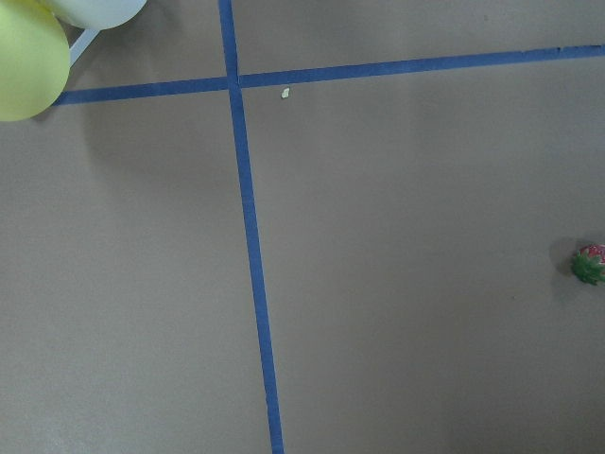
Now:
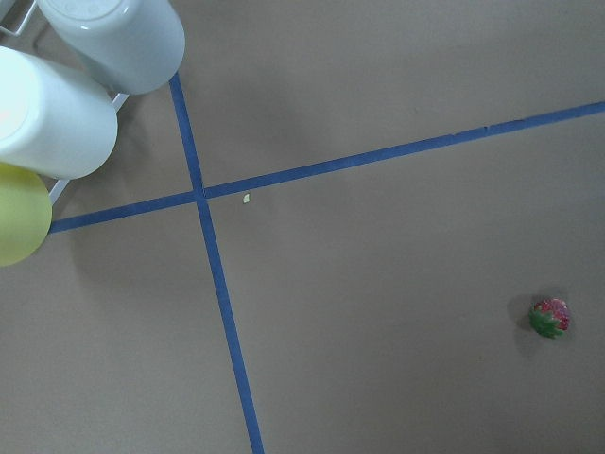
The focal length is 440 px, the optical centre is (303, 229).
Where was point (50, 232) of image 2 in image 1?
[61, 101]
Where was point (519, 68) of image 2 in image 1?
out of view
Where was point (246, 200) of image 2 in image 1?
[284, 95]
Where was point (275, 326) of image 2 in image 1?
[300, 239]
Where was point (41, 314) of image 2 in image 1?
[45, 194]
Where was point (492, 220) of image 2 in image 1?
[548, 153]
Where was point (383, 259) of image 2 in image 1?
[426, 180]
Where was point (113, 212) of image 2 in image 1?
[135, 89]
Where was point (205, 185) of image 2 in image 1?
[241, 72]
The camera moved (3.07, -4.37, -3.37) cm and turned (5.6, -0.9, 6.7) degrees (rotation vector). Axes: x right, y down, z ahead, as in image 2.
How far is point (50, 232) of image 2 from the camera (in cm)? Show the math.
Same point in image 1: (61, 101)
Lens distortion: small
Without the rotation = (61, 101) rotated by (-5.6, 0.9, -6.7) degrees = (64, 175)
Shift in y = 175 - 232 = -57 px
Pixels from centre = 175 - 229 = -54 px
Depth = (focal length * move down - pixels from centre * move ahead) / shift = (440 * (-4.37) - (-54) * (-3.37)) / (-57) = (-1922.8 - 181.98) / (-57) = -2104.78 / (-57) = 36.9 cm
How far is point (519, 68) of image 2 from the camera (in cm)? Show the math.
Same point in image 1: out of view, so can't triangulate
Estimated depth: about 40.5 cm
